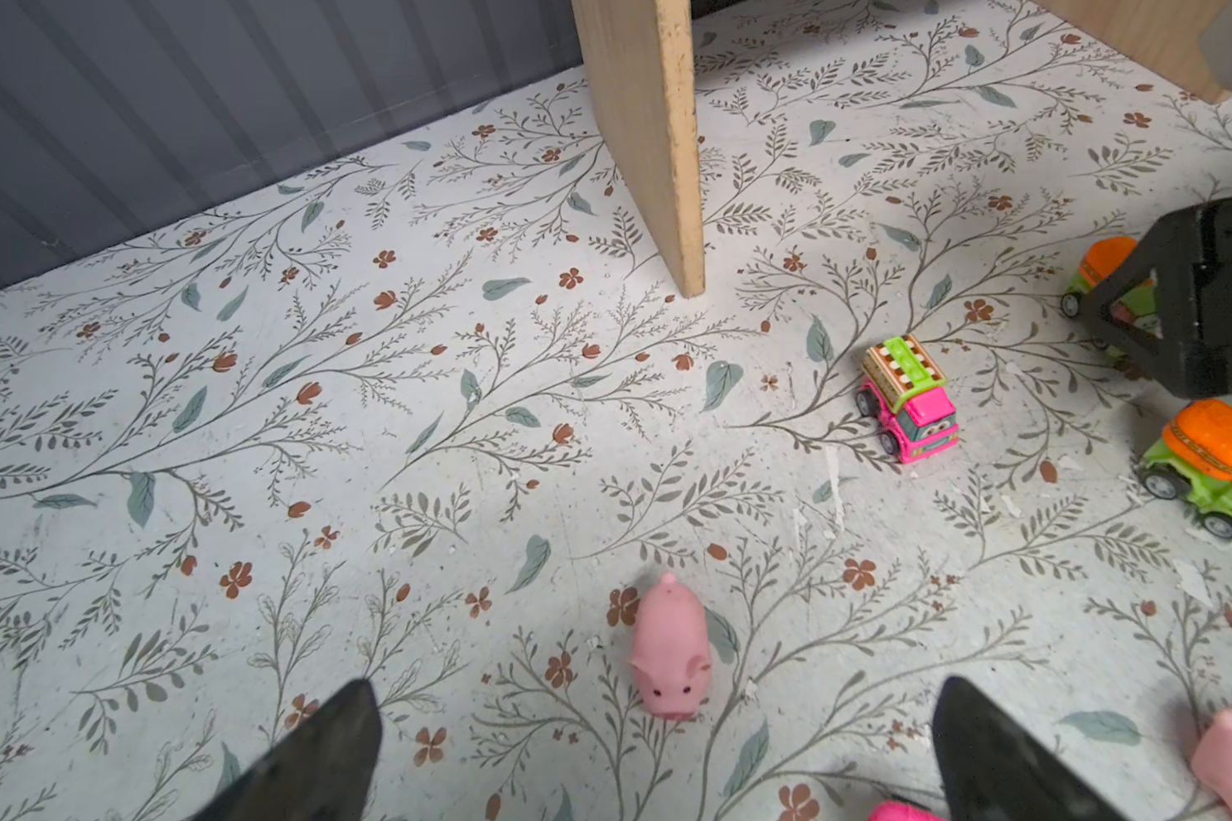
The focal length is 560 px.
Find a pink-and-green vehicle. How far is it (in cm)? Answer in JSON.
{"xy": [905, 397], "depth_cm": 25.5}
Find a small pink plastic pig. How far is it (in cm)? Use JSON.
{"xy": [673, 625], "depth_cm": 21.8}
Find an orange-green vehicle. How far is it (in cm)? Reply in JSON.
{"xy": [1214, 462], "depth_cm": 22.4}
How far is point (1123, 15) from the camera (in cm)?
41.6
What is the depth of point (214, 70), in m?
0.433
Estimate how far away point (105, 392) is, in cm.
35.9
